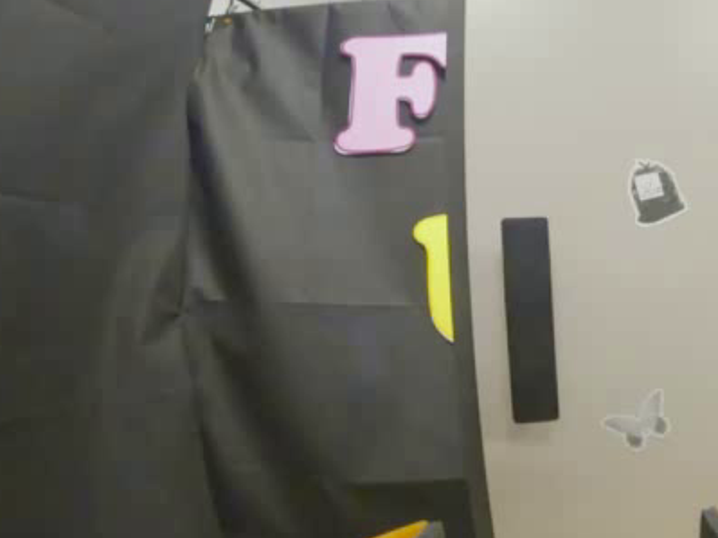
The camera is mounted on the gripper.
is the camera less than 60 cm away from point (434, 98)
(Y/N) N
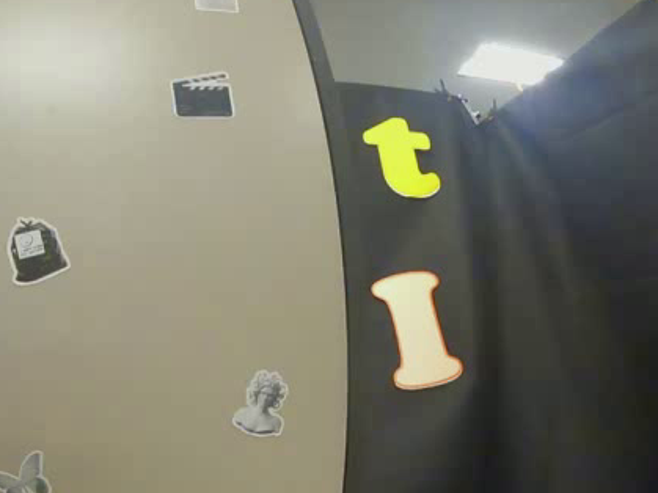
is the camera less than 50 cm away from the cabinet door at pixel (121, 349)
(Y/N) Y
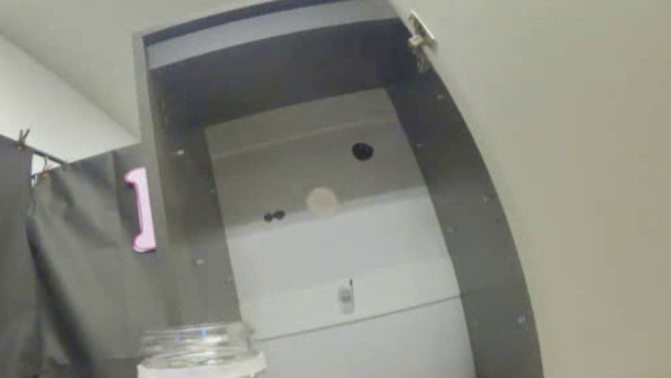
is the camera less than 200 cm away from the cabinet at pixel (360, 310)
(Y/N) Y
